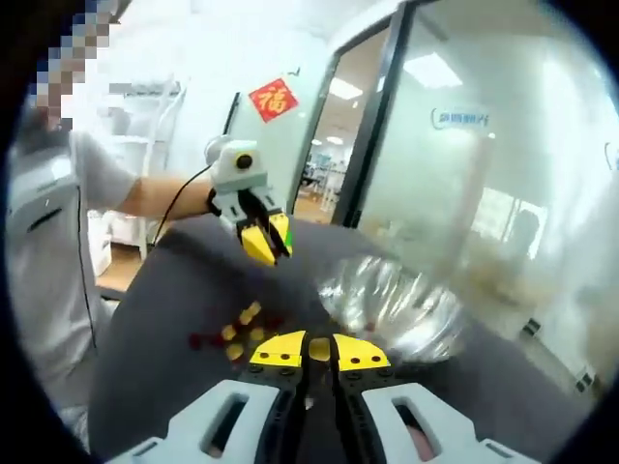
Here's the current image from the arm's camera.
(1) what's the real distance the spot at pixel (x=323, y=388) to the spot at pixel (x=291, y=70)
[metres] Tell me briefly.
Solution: Best guess: 2.11 m.
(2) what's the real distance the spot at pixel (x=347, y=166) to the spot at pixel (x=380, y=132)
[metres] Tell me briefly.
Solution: Best guess: 0.24 m.
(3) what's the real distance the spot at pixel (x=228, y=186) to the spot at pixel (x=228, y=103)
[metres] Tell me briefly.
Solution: Best guess: 1.76 m.
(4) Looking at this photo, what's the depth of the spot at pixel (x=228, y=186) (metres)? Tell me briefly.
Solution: 0.26 m.
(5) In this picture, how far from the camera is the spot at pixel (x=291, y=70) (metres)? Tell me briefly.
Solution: 1.40 m, roughly.
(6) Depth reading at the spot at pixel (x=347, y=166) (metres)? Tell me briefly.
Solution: About 0.97 m.
